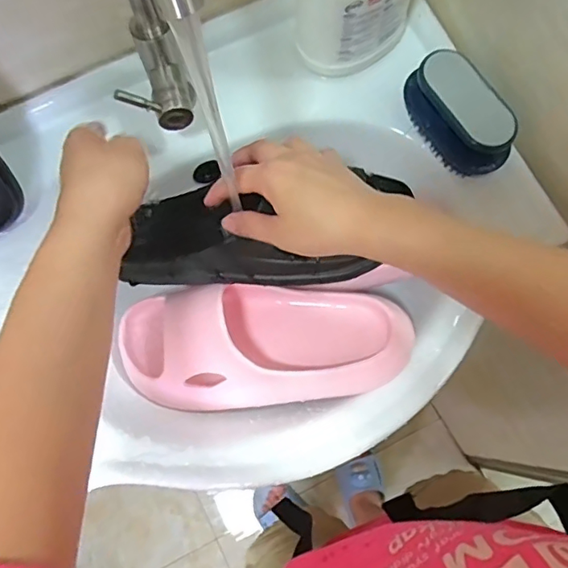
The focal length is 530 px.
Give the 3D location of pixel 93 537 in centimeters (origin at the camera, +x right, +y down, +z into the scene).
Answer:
(-39.6, 52.8, 109.5)

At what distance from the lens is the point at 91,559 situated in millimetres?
1091

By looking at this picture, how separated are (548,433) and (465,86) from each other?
534mm

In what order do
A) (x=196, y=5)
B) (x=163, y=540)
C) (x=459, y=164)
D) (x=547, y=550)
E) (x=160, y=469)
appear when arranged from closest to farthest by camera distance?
(x=196, y=5), (x=547, y=550), (x=160, y=469), (x=459, y=164), (x=163, y=540)

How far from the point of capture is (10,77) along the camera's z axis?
1.457ft

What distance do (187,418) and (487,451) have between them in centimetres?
78.9

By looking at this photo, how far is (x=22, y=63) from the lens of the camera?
0.440 metres

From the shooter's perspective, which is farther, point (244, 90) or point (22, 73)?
point (244, 90)

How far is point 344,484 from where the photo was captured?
116.0 centimetres

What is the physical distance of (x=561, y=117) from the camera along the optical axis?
42.7 cm

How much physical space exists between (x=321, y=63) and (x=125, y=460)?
0.381 meters

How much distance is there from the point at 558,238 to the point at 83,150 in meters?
0.388

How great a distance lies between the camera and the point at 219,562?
1.158m

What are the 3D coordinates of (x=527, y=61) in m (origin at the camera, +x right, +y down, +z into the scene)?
(0.200, -0.183, 0.432)

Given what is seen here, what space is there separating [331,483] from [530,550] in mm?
984

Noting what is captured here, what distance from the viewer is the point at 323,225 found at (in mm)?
326

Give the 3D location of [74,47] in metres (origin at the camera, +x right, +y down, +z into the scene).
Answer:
(-0.181, -0.204, 0.454)

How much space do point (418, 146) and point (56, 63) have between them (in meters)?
0.328

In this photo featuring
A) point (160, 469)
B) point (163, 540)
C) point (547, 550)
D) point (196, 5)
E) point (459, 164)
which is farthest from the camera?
point (163, 540)

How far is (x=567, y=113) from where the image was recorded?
41.9 cm

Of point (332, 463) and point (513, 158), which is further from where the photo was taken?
point (513, 158)

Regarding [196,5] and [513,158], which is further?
[513,158]

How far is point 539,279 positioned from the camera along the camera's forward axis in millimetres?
275
